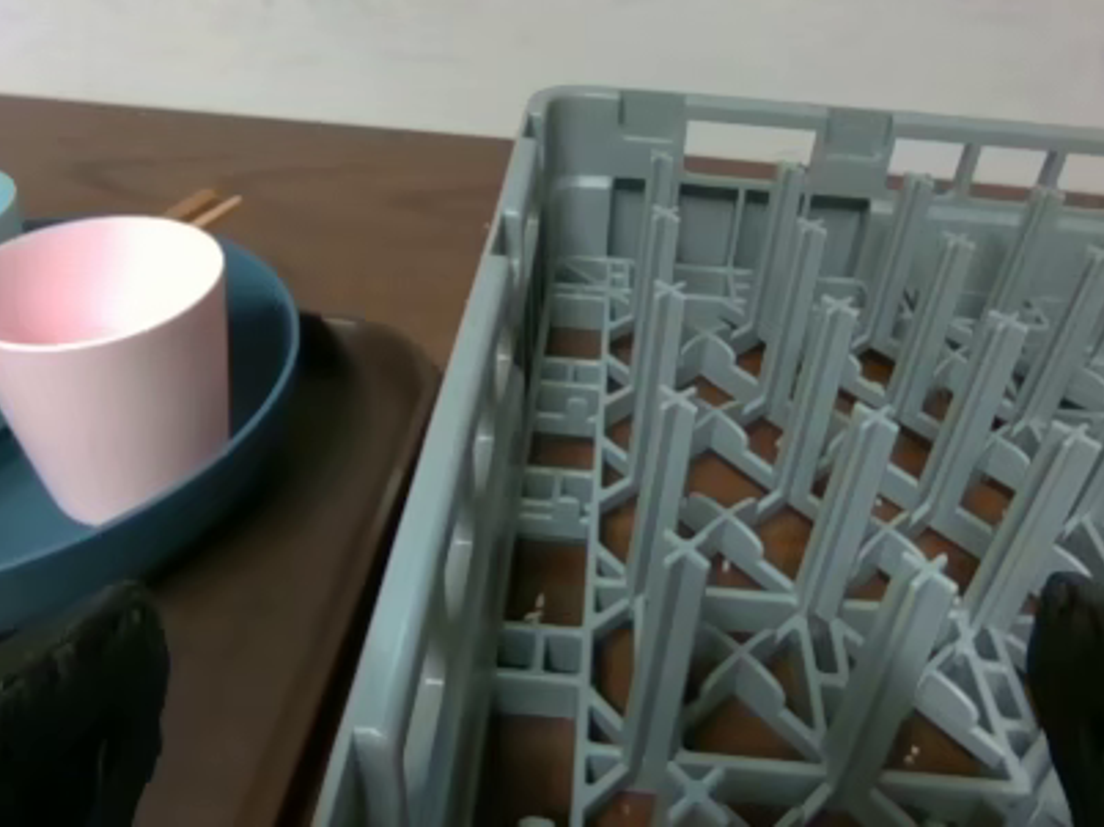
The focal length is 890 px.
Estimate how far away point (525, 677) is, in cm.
24.6
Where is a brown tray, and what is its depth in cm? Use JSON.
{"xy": [265, 594], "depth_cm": 28.1}
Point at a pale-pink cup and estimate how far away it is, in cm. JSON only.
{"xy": [86, 306], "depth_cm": 29.9}
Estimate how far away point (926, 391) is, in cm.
35.7
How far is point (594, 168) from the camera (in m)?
0.42
